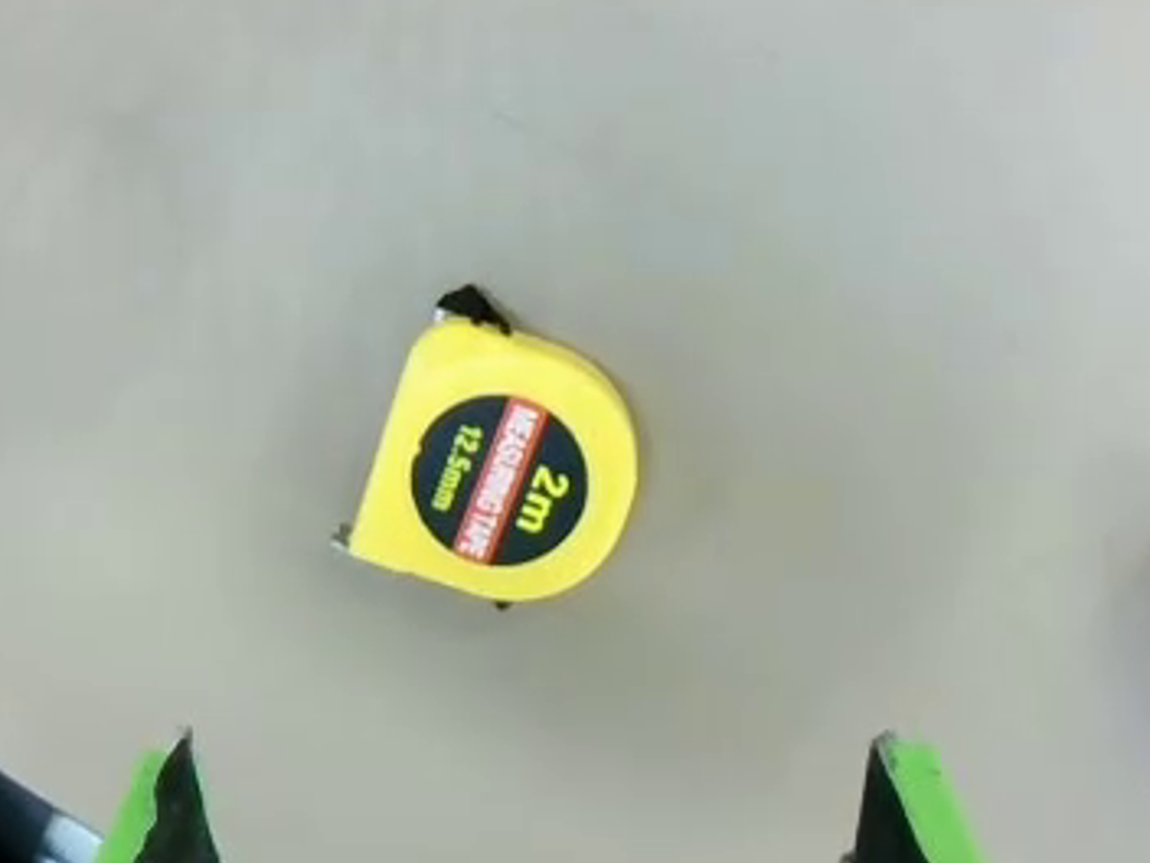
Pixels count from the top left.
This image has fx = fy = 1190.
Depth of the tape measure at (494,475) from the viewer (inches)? That's 10.1 in.
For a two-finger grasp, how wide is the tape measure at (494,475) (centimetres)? roughly 5.7 cm
